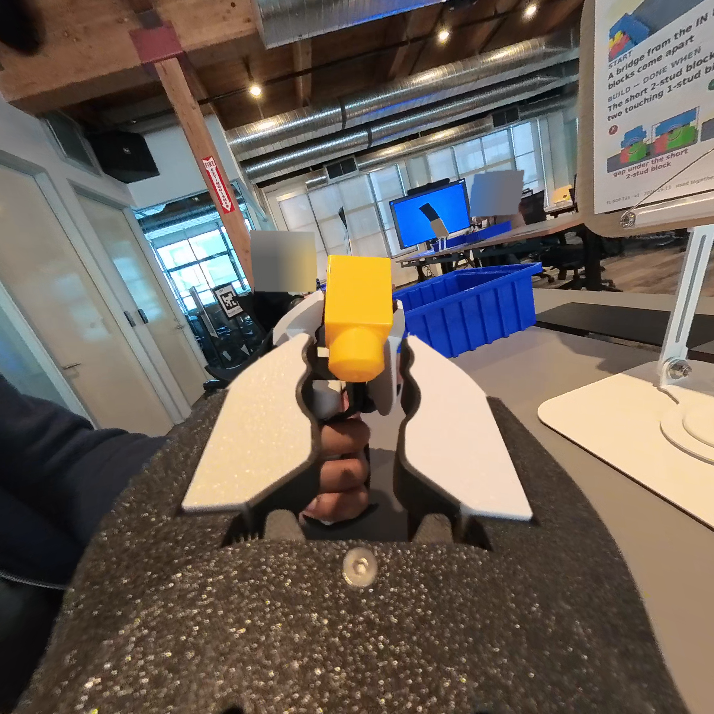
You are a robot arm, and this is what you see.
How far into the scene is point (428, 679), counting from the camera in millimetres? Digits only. 39
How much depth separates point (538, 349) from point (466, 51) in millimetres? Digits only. 3780
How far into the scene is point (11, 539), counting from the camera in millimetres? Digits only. 256
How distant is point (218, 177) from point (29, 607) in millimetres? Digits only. 3102
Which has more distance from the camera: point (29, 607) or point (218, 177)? point (218, 177)
